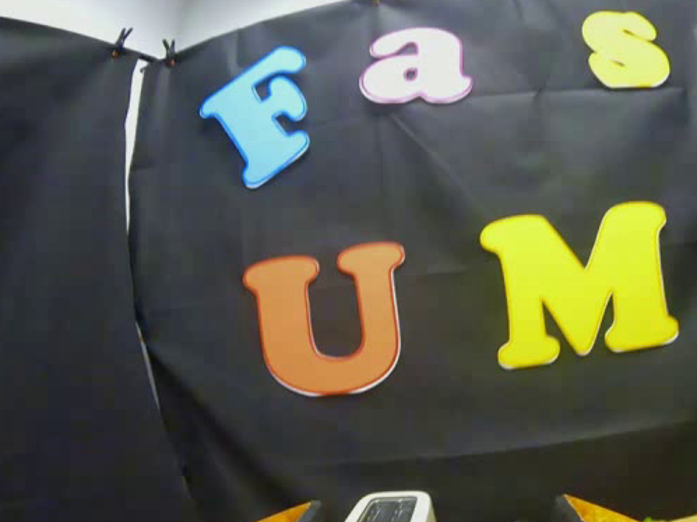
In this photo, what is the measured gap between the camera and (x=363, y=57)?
85.3 centimetres

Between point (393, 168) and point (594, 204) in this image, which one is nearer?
point (594, 204)

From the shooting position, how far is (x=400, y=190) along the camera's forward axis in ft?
2.610

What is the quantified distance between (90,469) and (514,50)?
1.190m

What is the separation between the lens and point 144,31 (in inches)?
38.60

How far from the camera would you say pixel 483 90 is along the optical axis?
0.774m

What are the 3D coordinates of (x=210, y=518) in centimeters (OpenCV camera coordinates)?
(-33.4, 60.0, 78.2)

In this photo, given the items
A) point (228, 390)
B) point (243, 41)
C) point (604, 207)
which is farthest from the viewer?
point (243, 41)

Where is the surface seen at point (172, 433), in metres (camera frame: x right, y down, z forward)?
(-0.378, 0.376, 0.803)

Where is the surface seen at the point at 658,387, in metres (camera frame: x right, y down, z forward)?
(0.523, 0.237, 0.597)

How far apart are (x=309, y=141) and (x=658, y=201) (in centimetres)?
67.0

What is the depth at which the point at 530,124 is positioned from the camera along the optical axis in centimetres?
74.1

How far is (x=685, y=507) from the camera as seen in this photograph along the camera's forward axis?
0.532 meters

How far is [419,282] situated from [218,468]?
0.584 metres

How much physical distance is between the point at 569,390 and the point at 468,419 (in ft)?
0.600

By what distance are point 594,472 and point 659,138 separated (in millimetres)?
719

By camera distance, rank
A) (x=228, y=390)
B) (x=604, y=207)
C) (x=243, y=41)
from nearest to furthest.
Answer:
(x=604, y=207) < (x=228, y=390) < (x=243, y=41)

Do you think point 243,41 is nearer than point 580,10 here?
No

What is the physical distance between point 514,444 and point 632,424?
214mm

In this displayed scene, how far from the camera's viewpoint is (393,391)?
0.733 meters

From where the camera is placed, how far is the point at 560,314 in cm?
68.2

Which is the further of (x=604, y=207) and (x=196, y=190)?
(x=196, y=190)

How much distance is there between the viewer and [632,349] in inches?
24.92
